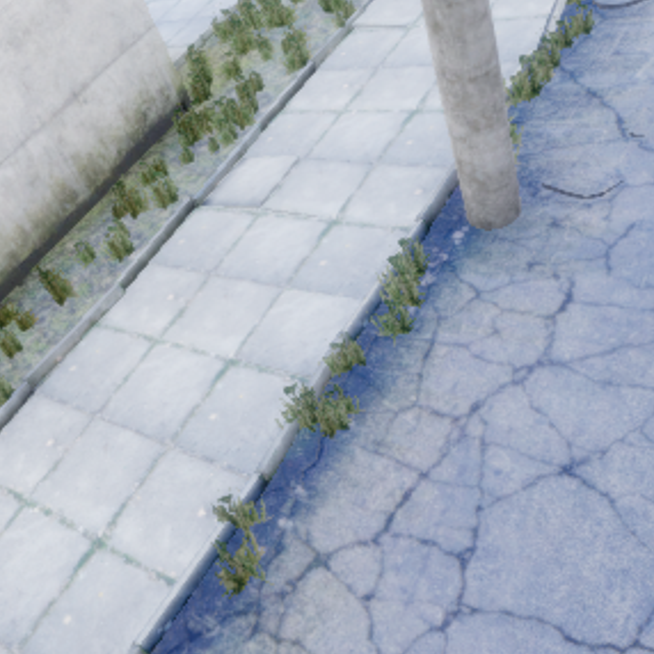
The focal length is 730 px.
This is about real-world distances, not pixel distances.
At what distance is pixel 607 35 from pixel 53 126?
6.64m

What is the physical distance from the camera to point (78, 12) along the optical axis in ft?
29.6

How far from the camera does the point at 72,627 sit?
5303 mm

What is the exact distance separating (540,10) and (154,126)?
5.32 m

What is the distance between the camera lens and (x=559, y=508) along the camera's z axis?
194 inches

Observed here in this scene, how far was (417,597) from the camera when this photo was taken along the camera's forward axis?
478cm

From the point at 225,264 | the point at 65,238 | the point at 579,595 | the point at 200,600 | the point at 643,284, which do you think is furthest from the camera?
the point at 65,238

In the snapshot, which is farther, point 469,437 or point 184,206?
point 184,206

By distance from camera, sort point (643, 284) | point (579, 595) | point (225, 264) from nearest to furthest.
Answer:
1. point (579, 595)
2. point (643, 284)
3. point (225, 264)

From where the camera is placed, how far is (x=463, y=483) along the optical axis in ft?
17.2

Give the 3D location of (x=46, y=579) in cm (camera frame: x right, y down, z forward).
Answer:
(-228, 204, 567)

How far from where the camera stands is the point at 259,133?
958cm

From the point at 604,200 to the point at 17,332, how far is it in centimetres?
633

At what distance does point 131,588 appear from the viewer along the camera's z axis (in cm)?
539

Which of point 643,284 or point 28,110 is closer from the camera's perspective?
point 643,284

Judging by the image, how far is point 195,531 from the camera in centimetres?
559

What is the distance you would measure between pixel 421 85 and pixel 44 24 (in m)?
4.68

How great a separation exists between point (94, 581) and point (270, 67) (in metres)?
8.05

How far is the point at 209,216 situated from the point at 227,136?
1567mm

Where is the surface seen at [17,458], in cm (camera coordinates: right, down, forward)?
(-301, 126, 674)

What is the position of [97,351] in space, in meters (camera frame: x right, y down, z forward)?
(-2.46, 0.25, 7.51)

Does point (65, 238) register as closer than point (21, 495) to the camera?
No

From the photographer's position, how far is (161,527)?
18.7ft
